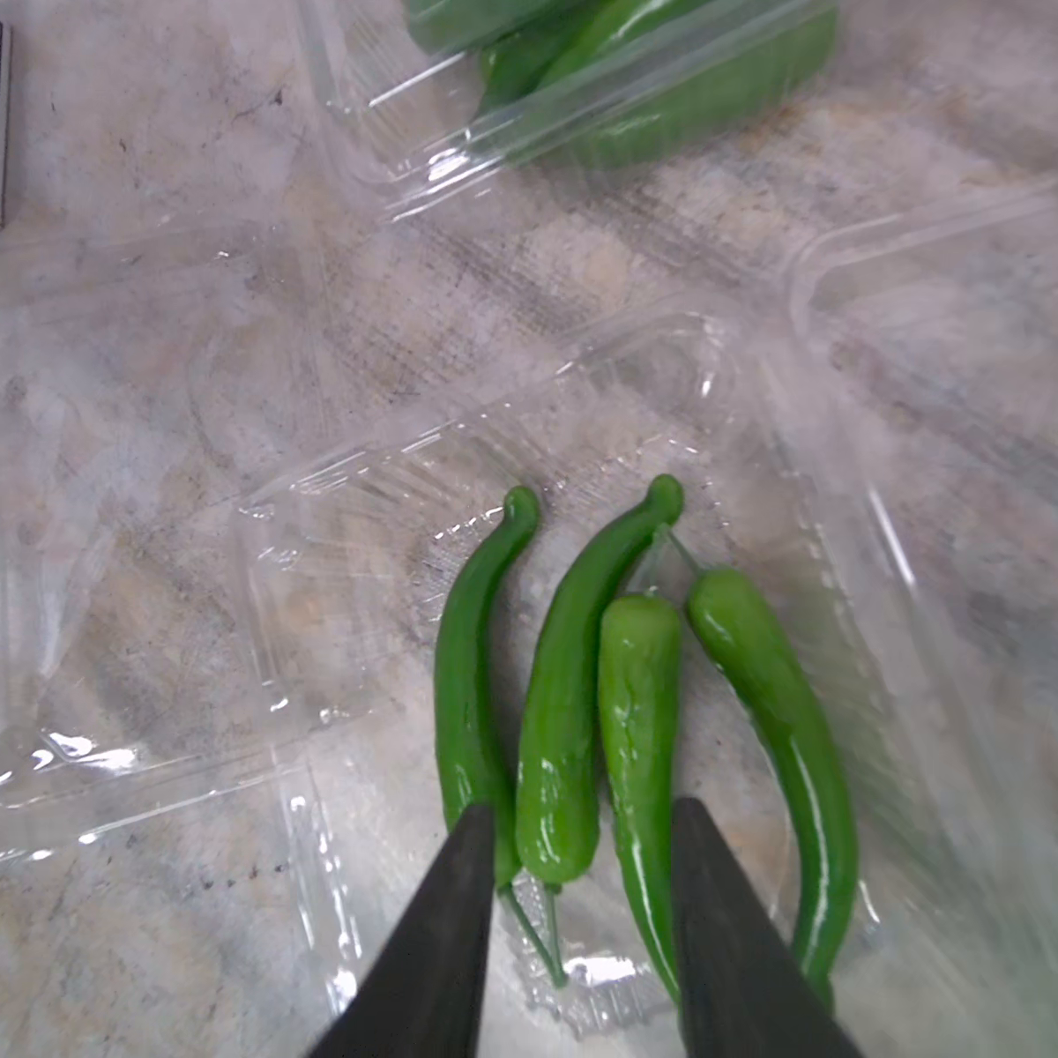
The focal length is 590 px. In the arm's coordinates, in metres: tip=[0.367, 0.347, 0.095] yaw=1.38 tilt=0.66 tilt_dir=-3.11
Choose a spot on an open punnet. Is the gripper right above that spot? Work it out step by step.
Open punnet: at (396, 474)
Where the gripper would land: (619, 770)
Gap right in the picture ≈ -0.076 m
Gap up in the picture ≈ 0.078 m
Picture right, in the arm's axes = (cos(yaw), sin(yaw)) = (cos(1.38), sin(1.38)) = (0.190, 0.982)
Picture up, in the arm's axes = (-sin(yaw), cos(yaw)) = (-0.982, 0.190)
Move = gap right · picture right + gap up · picture up = -0.076 · (0.190, 0.982) + 0.078 · (-0.982, 0.190) = (-0.091, -0.060) m
New position = tip + move = (0.367, 0.347) + (-0.091, -0.060) = (0.276, 0.287) m
Distance to move = √((-0.091)² + (-0.060)²) = 0.109 m
Lined up (within 0.02 m)? 0.109 ≥ 0.02, so no
